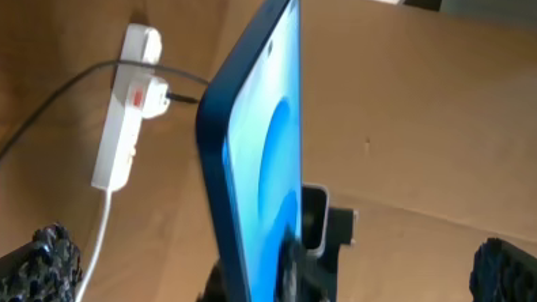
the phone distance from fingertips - 1.3 in
